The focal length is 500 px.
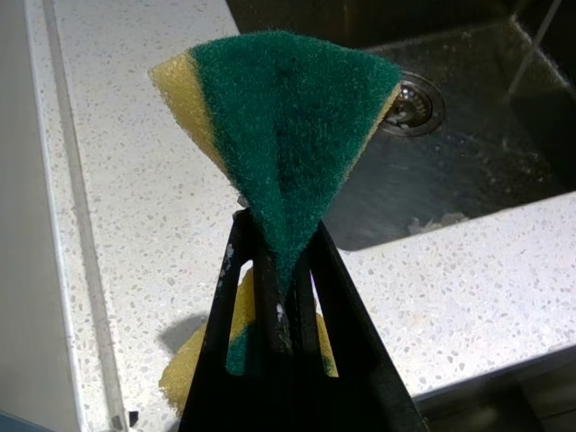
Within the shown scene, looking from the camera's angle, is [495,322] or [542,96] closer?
[495,322]

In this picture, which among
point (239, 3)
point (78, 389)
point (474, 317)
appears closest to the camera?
point (78, 389)

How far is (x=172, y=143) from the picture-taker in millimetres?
345

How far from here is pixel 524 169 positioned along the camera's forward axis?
64.7 centimetres

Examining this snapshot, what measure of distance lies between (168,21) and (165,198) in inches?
6.96

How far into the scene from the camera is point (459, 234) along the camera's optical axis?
0.33 m

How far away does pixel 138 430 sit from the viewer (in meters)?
0.25

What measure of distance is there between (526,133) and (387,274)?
18.12 inches

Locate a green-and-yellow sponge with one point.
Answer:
(286, 105)

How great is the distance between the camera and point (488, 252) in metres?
0.33

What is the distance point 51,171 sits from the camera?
274 millimetres

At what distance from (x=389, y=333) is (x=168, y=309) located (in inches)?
5.06

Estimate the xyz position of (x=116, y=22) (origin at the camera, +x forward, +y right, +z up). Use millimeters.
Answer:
(404, -142, 159)

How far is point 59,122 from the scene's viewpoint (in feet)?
0.97

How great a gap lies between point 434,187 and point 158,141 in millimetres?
388

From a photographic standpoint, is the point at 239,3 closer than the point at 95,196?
No

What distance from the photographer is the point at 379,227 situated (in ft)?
1.95

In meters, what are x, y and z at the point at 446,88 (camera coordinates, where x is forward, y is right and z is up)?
(0.712, 0.212, 0.173)
